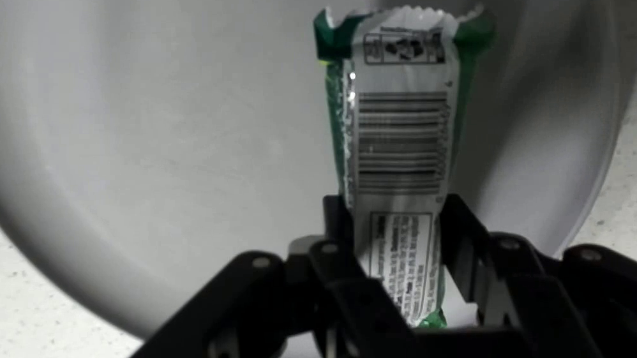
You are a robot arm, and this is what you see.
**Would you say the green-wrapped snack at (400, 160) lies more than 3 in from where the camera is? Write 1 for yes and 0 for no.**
1

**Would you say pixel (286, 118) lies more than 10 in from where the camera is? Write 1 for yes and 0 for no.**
0

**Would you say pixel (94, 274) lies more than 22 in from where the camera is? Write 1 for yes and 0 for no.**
0

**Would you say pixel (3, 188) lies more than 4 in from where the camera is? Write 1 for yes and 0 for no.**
1

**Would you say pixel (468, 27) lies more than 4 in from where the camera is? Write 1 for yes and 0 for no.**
1

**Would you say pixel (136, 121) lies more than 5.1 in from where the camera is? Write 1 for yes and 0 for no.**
1

